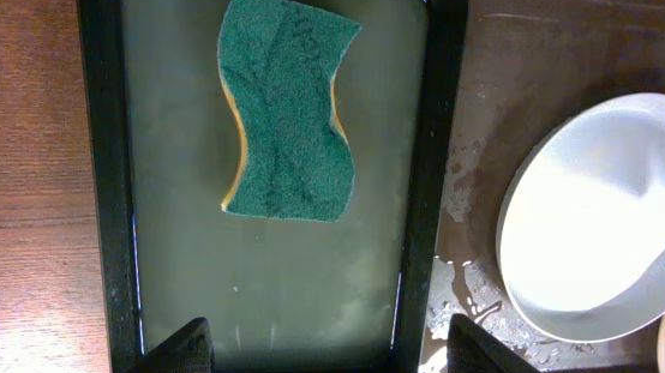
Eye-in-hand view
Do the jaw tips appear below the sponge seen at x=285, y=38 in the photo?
yes
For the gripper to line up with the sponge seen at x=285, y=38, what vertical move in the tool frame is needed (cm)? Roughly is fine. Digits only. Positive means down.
-6
